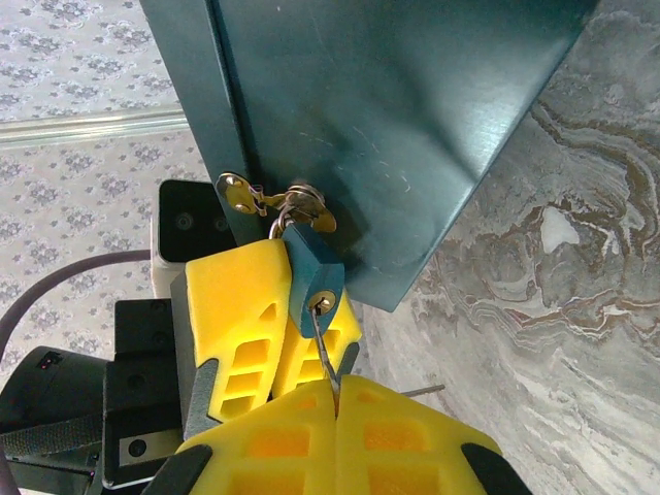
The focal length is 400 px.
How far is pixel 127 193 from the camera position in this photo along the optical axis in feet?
2.52

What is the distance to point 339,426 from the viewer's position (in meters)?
0.07

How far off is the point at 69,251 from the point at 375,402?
2.694 ft

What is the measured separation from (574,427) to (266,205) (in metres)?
0.15

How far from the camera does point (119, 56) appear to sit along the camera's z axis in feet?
2.08

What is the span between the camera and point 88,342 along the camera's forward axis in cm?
70.2

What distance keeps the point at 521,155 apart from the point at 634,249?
0.217 ft

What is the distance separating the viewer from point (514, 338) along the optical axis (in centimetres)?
20.0

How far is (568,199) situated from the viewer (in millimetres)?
148

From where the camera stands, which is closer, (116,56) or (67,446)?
(67,446)

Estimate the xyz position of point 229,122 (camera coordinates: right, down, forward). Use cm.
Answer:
(-2.6, -3.2, 10.1)

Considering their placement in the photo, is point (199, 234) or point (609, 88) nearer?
point (609, 88)

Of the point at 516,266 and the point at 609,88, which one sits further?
the point at 516,266

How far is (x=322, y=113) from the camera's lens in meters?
0.09

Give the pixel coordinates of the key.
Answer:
(327, 351)

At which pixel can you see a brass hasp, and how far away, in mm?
[248, 194], 122 mm

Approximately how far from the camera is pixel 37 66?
0.63m

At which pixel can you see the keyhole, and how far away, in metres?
[324, 301], 0.110 metres

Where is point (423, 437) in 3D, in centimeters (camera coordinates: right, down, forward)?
(1.6, 3.2, 6.8)

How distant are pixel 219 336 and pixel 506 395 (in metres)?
0.17
